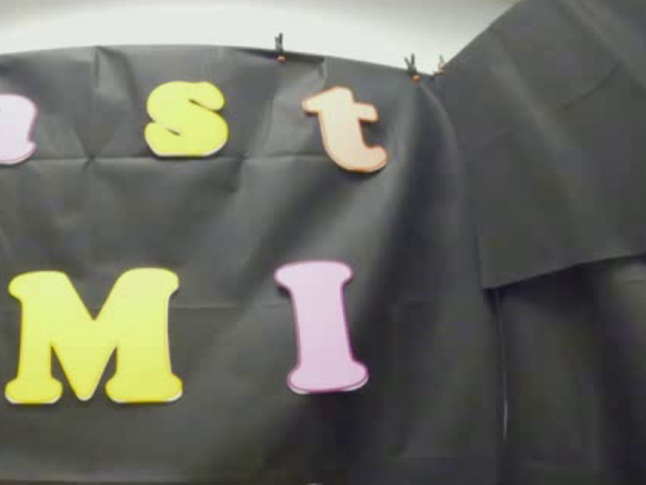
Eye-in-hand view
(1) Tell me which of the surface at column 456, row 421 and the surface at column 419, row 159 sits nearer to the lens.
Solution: surface at column 456, row 421
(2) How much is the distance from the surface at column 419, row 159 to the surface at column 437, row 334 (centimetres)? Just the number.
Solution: 46.9
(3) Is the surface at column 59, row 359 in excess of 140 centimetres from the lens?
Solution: Nope.
